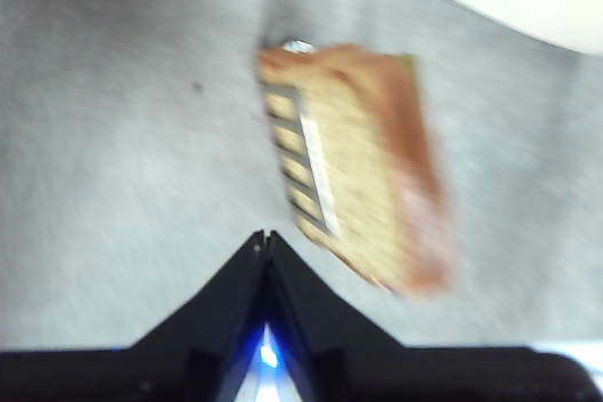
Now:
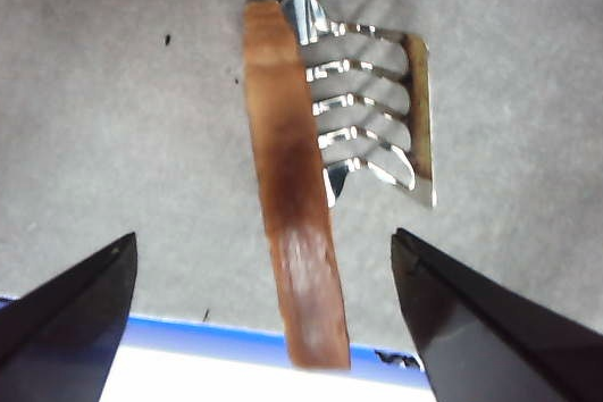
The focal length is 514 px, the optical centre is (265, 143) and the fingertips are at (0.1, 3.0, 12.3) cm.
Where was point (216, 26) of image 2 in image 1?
[234, 73]
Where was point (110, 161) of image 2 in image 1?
[155, 205]
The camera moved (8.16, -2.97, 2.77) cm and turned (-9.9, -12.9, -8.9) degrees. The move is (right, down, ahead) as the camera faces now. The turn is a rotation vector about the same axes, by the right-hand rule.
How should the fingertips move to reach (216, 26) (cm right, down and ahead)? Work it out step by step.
In image 1: (234, 73)
Lens distortion: small
Corrected for the turn = (234, 73) rotated by (9.9, 12.9, 8.9) degrees = (371, -17)
Disparity in x = 371 - 216 = 155 px
Pixels from centre = 371 - 265 = 106 px
Depth = (focal length * move right - pixels from centre * move ahead) / disparity = (514 * 8.16 - 106 * 2.77) / 155 = (4194.24 - 293.62) / 155 = 3900.62 / 155 = 25.2 cm
Right of the camera = (x - centre x) * depth / focal length = (216 - 265) * 25.2 / 514 = -2.4 cm
Down from the camera = (y - centre y) * depth / focal length = (26 - 143) * 25.2 / 514 = -5.7 cm
From the fingertips = (right, down, depth) - fingertips = (-2.4, -5.7, 25.2) - (0.1, 3.0, 12.3) = (-2.5, -8.7, 12.9) cm
Is that point where the fingertips would close? no
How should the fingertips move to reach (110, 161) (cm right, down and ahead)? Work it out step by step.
In image 1: (155, 205)
Lens distortion: small
Corrected for the turn = (155, 205) rotated by (9.9, 12.9, 8.9) degrees = (271, 107)
Disparity in x = 271 - 110 = 161 px
Pixels from centre = 271 - 265 = 6 px
Depth = (focal length * move right - pixels from centre * move ahead) / disparity = (514 * 8.16 - 6 * 2.77) / 161 = (4194.24 - 16.62) / 161 = 4177.62 / 161 = 25.9 cm
Right of the camera = (x - centre x) * depth / focal length = (110 - 265) * 25.9 / 514 = -7.8 cm
Down from the camera = (y - centre y) * depth / focal length = (161 - 143) * 25.9 / 514 = 0.9 cm
From the fingertips = (right, down, depth) - fingertips = (-7.8, 0.9, 25.9) - (0.1, 3.0, 12.3) = (-7.9, -2.1, 13.6) cm
Is that point where the fingertips would close? no
